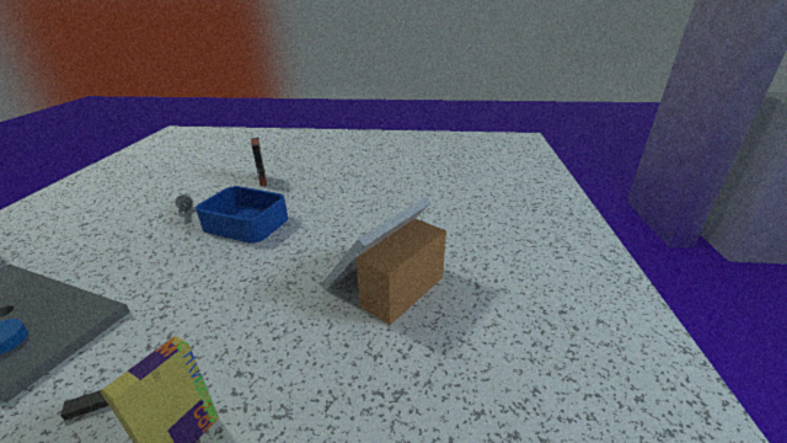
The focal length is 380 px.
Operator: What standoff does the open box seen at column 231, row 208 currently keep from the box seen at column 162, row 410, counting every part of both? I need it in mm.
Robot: 190 mm
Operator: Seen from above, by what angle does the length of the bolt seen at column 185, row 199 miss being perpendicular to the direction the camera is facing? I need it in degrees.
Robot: 69°
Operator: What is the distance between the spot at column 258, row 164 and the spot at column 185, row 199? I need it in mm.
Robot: 98 mm
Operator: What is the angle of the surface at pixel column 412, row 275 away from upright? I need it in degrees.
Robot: 0°
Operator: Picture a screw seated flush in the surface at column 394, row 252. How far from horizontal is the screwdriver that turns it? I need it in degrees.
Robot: 90°
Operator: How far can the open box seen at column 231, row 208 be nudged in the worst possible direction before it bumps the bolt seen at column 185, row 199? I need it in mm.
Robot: 26 mm
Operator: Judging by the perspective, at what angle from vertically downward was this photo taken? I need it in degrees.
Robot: 59°
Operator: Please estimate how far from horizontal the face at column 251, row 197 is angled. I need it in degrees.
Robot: 90°
